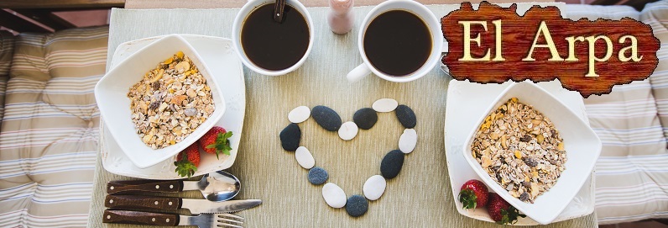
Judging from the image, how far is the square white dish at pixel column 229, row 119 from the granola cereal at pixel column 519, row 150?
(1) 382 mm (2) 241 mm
1
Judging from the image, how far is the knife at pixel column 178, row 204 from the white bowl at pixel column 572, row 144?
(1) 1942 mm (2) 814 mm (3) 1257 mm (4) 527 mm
4
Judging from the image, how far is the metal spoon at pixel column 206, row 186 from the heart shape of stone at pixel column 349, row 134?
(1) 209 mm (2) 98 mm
1
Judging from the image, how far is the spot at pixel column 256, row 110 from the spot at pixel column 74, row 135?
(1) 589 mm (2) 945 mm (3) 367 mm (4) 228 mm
3
